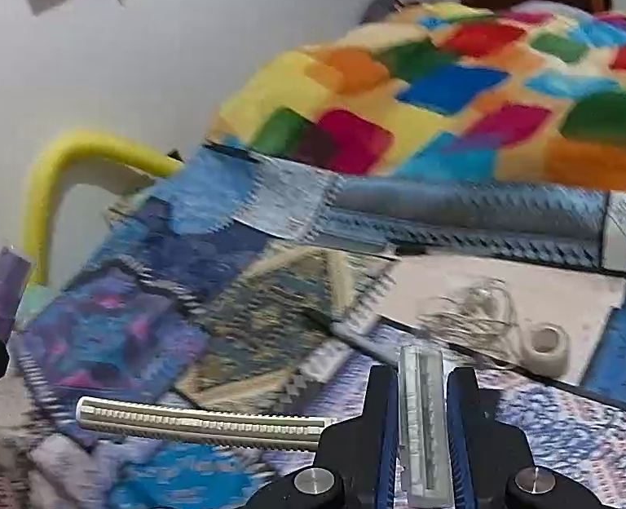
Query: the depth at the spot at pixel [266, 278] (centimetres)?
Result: It's about 57.2 cm away.
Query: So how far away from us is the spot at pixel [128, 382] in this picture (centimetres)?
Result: Approximately 50.8 cm.
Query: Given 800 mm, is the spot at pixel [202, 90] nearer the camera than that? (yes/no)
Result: No.
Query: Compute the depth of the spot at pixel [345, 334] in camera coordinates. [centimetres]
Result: 45.6 cm or so.
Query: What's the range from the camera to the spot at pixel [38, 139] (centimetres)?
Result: 114.5 cm or so.
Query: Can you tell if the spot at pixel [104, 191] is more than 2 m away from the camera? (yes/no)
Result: No.
